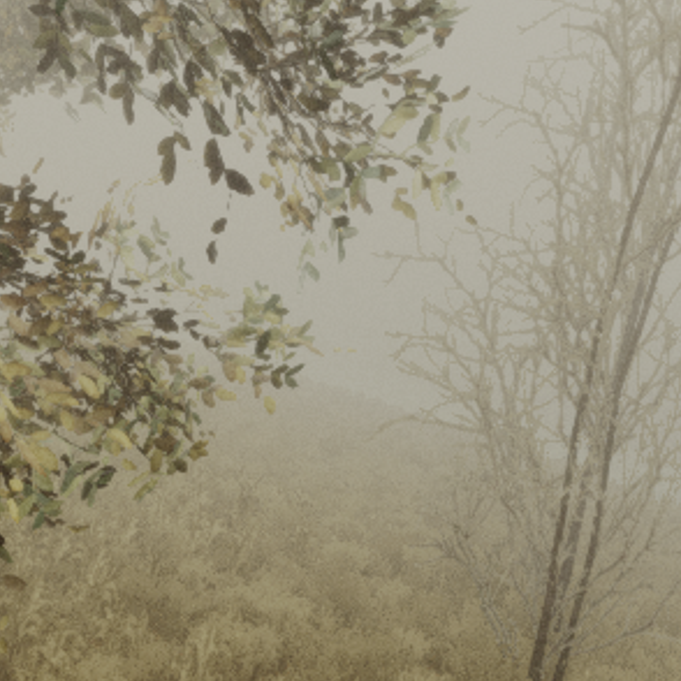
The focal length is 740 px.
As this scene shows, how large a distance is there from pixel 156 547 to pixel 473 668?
150 inches

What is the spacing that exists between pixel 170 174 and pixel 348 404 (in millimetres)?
26690

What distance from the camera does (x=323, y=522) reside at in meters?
13.2

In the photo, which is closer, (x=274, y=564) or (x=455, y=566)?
(x=274, y=564)

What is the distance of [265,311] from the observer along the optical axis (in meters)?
5.77

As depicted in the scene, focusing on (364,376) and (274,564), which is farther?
(364,376)

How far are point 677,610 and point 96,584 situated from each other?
1004cm

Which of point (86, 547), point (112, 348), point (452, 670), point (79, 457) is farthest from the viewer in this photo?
point (79, 457)

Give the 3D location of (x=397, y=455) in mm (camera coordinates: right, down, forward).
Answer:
(1641, 3194, 22236)

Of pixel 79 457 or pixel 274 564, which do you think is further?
pixel 79 457

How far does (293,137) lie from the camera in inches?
167

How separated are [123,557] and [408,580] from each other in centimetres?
426

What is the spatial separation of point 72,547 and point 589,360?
610cm

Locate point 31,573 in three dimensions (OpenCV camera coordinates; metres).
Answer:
(-3.15, 2.31, 7.88)

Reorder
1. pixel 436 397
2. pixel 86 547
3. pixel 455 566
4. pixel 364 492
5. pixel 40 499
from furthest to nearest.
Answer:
pixel 436 397, pixel 364 492, pixel 455 566, pixel 86 547, pixel 40 499

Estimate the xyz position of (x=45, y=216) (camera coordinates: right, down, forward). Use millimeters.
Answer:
(-1847, -794, 4552)

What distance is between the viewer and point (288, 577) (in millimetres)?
9812

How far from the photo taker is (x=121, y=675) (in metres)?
6.33

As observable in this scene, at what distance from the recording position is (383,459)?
65.2ft

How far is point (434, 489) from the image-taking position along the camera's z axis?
18.3 m

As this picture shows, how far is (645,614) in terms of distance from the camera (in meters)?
12.2

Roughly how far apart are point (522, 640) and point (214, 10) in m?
8.10

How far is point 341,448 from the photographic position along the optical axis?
20036 millimetres
